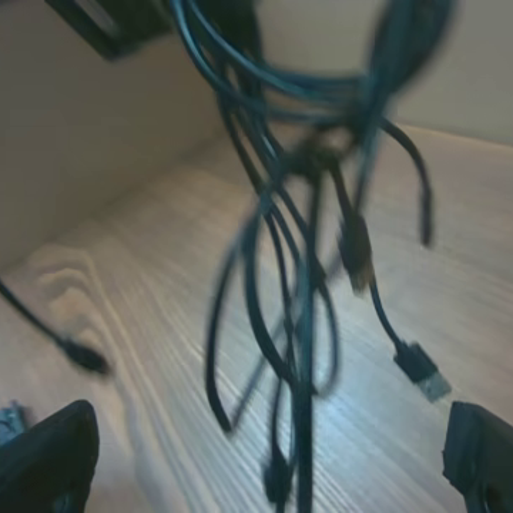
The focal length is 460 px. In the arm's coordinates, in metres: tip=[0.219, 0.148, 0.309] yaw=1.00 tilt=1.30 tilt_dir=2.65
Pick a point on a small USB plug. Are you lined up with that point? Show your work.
Small USB plug: pixel (426, 378)
Spot straight below the gripper: below the picture
Gap right in the picture ≈ 0.049 m
Gap up in the picture ≈ 0.213 m
Picture right, in the arm's axes = (cos(yaw), sin(yaw)) = (cos(1.00), sin(1.00)) = (0.540, 0.841)
Picture up, in the arm's axes = (-sin(yaw), cos(yaw)) = (-0.841, 0.540)
Move = gap right × picture right + gap up × picture up = 0.049 × (0.540, 0.841) + 0.213 × (-0.841, 0.540) = (-0.153, 0.156) m
New position = tip + move = (0.219, 0.148) + (-0.153, 0.156) = (0.066, 0.304) m
Distance to move = √((-0.153)² + 0.156²) = 0.219 m
Lined up (within 0.02 m)? 0.219 ≥ 0.02, so no
